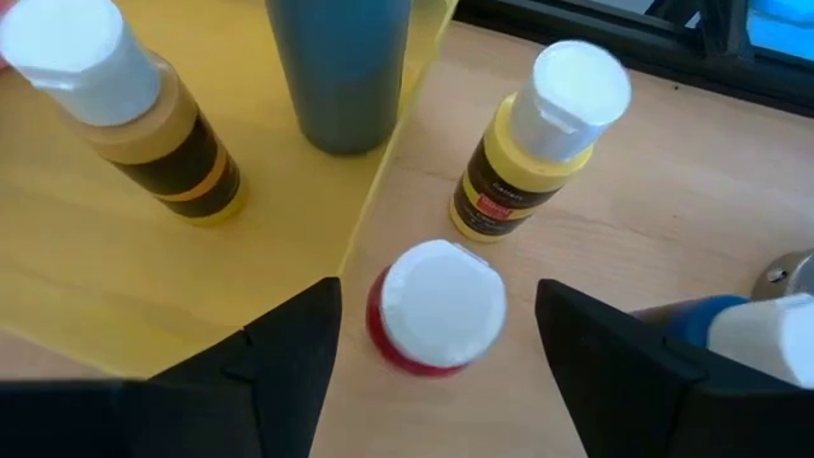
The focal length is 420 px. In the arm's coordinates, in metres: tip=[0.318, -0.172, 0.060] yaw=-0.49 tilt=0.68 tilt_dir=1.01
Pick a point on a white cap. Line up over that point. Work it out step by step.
White cap: at (439, 305)
Going straight down, the gripper lands at: (445, 296)
Error right in the picture ≈ -0.005 m
Error up in the picture ≈ -0.006 m
Picture right, in the arm's axes = (cos(yaw), sin(yaw)) = (cos(-0.49), sin(-0.49)) = (0.882, -0.471)
Picture up, in the arm's axes = (-sin(yaw), cos(yaw)) = (0.471, 0.882)
Move = error right × picture right + error up × picture up = -0.005 × (0.882, -0.471) + (-0.006) × (0.471, 0.882) = (-0.007, -0.003) m
New position = tip + move = (0.318, -0.172) + (-0.007, -0.003) = (0.311, -0.175) m
Distance to move = √((-0.007)² + (-0.003)²) = 0.008 m
Already lined up (within 0.02 m)? 0.008 < 0.02, so yes
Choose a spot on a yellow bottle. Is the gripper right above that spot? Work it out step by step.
Yellow bottle: at (541, 141)
Going straight down, the gripper lands at: (445, 296)
Error right in the picture ≈ 0.028 m
Error up in the picture ≈ 0.042 m
Picture right, in the arm's axes = (cos(yaw), sin(yaw)) = (cos(-0.49), sin(-0.49)) = (0.882, -0.471)
Picture up, in the arm's axes = (-sin(yaw), cos(yaw)) = (0.471, 0.882)
Move = error right × picture right + error up × picture up = 0.028 × (0.882, -0.471) + 0.042 × (0.471, 0.882) = (0.044, 0.024) m
New position = tip + move = (0.318, -0.172) + (0.044, 0.024) = (0.362, -0.148) m
Distance to move = √(0.044² + 0.024²) = 0.050 m
Lined up (within 0.02 m)? 0.050 ≥ 0.02, so no
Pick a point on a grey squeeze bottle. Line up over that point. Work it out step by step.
Grey squeeze bottle: at (345, 64)
Going straight down, the gripper lands at: (445, 296)
Error right in the picture ≈ -0.031 m
Error up in the picture ≈ 0.079 m
Picture right, in the arm's axes = (cos(yaw), sin(yaw)) = (cos(-0.49), sin(-0.49)) = (0.882, -0.471)
Picture up, in the arm's axes = (-sin(yaw), cos(yaw)) = (0.471, 0.882)
Move = error right × picture right + error up × picture up = -0.031 × (0.882, -0.471) + 0.079 × (0.471, 0.882) = (0.010, 0.084) m
New position = tip + move = (0.318, -0.172) + (0.010, 0.084) = (0.328, -0.088) m
Distance to move = √(0.010² + 0.084²) = 0.085 m
Already lined up (within 0.02 m)? 0.085 ≥ 0.02, so no
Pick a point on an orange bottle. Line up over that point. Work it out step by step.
Orange bottle: at (129, 116)
Going straight down, the gripper lands at: (445, 296)
Error right in the picture ≈ -0.086 m
Error up in the picture ≈ 0.046 m
Picture right, in the arm's axes = (cos(yaw), sin(yaw)) = (cos(-0.49), sin(-0.49)) = (0.882, -0.471)
Picture up, in the arm's axes = (-sin(yaw), cos(yaw)) = (0.471, 0.882)
Move = error right × picture right + error up × picture up = -0.086 × (0.882, -0.471) + 0.046 × (0.471, 0.882) = (-0.054, 0.081) m
New position = tip + move = (0.318, -0.172) + (-0.054, 0.081) = (0.264, -0.091) m
Distance to move = √((-0.054)² + 0.081²) = 0.097 m
Already lined up (within 0.02 m)? 0.097 ≥ 0.02, so no
